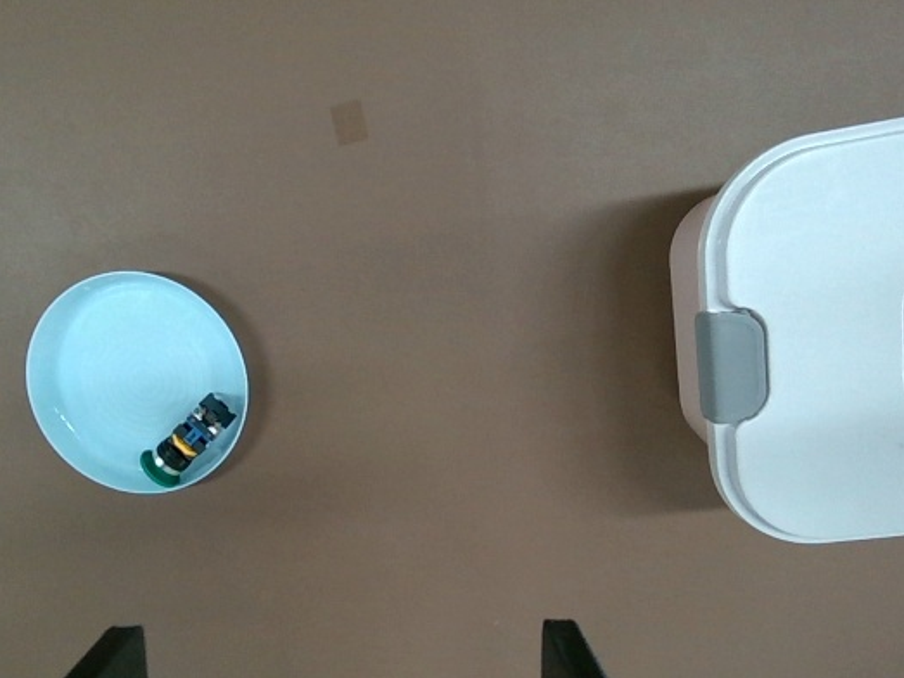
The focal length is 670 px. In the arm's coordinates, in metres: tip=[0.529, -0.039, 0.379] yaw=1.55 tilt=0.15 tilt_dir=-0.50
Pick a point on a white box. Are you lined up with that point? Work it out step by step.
White box: pixel (827, 218)
Where the gripper would land: (410, 353)
Error right in the picture ≈ 0.234 m
Error up in the picture ≈ 0.099 m
Picture right, in the arm's axes = (cos(yaw), sin(yaw)) = (cos(1.55), sin(1.55)) = (0.021, 1.000)
Picture up, in the arm's axes = (-sin(yaw), cos(yaw)) = (-1.000, 0.021)
Move = error right · picture right + error up · picture up = 0.234 · (0.021, 1.000) + 0.099 · (-1.000, 0.021) = (-0.094, 0.236) m
Goal = tip + move = (0.529, -0.039) + (-0.094, 0.236) = (0.435, 0.197) m
Distance to move = √((-0.094)² + 0.236²) = 0.254 m
Lined up (within 0.02 m)? 0.254 ≥ 0.02, so no
